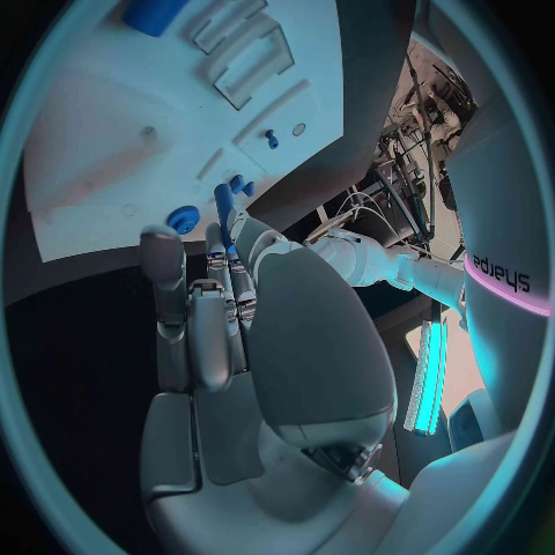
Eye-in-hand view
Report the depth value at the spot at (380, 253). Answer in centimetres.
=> 33.9 cm
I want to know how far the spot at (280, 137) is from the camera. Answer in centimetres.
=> 19.5 cm
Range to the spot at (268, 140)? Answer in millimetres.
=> 177 mm
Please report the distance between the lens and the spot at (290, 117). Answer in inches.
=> 6.6 in
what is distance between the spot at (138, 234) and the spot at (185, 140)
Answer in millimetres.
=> 164 mm
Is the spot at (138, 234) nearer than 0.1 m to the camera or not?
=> No
